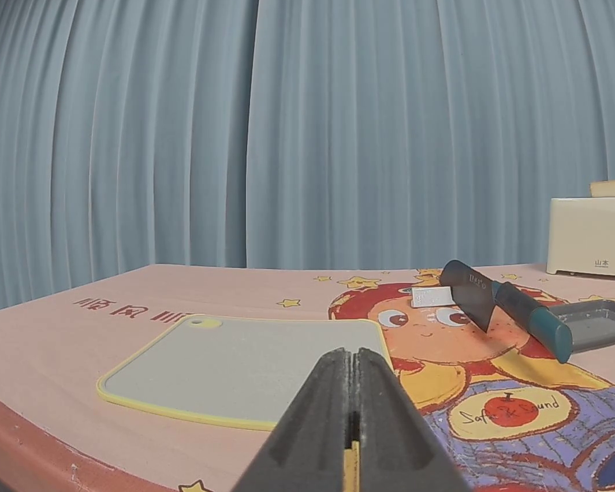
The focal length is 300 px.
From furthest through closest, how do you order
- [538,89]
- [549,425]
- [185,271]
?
[538,89]
[185,271]
[549,425]

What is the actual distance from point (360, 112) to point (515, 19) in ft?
2.822

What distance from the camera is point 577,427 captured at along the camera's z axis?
0.463 feet

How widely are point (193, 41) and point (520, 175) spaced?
1.552 meters

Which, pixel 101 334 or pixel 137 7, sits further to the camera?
pixel 137 7

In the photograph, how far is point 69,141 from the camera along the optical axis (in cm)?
131.9

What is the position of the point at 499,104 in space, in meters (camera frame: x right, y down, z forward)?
(0.756, -0.543, 0.947)

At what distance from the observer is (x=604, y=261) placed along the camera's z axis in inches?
15.88

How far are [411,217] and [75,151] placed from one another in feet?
5.520

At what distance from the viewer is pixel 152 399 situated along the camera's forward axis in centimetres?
22.1

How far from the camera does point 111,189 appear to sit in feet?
4.288

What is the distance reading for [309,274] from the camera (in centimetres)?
65.2

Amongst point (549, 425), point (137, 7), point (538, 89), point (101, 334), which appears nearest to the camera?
point (549, 425)

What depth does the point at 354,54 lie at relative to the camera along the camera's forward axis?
40.21 inches

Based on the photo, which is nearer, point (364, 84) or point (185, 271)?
point (185, 271)

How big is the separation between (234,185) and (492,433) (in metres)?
1.150

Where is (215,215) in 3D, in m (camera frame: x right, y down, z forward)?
(-0.374, -0.119, 1.203)

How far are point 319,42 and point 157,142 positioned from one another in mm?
830

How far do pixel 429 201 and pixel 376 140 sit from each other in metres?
0.314

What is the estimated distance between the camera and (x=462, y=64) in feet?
3.184

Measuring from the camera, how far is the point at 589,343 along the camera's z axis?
0.226 meters

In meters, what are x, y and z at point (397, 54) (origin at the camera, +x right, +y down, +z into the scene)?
(0.352, -0.758, 1.001)

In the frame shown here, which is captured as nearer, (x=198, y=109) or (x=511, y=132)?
(x=511, y=132)
